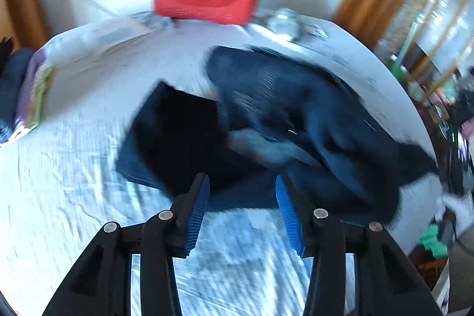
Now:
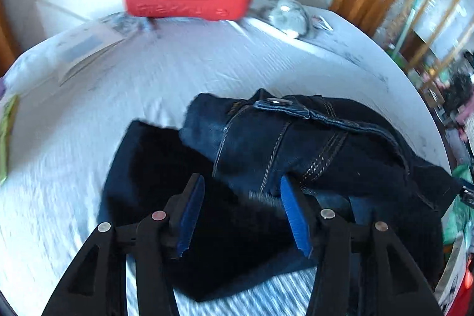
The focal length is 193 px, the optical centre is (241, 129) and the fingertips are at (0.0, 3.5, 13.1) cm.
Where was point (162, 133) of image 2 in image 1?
[179, 93]
